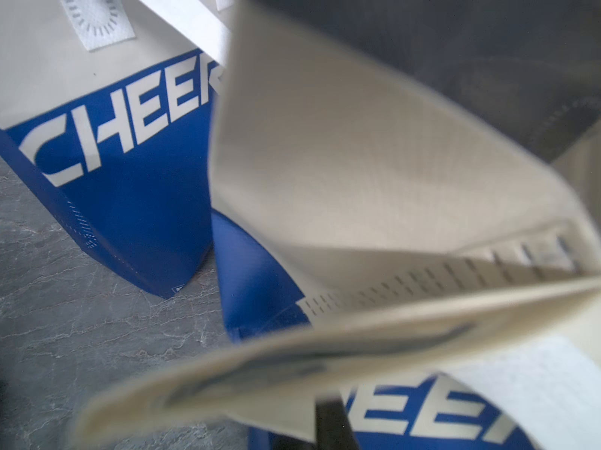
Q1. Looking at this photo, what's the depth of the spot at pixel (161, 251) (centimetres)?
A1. Depth: 21.0 cm.

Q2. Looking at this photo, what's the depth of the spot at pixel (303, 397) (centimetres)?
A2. Depth: 6.0 cm.

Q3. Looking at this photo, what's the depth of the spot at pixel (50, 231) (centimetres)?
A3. Depth: 29.7 cm.

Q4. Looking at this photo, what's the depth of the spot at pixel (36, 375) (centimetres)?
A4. Depth: 22.0 cm.

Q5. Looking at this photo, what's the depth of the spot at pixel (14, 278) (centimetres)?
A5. Depth: 26.4 cm.

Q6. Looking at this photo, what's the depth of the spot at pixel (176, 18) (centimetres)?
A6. Depth: 11.0 cm.

